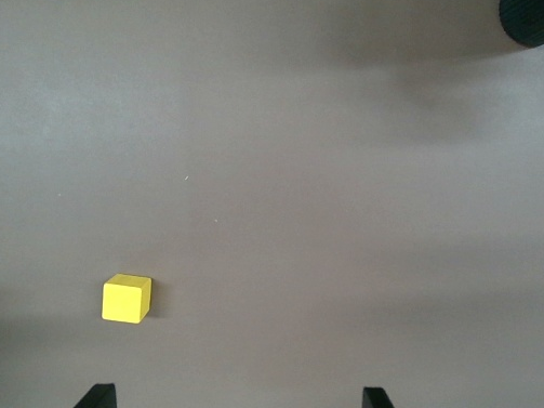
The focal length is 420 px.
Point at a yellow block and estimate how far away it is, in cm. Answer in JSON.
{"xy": [124, 292], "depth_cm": 53.5}
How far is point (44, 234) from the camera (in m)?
0.569
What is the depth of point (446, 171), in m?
0.555
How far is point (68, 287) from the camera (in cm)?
58.4
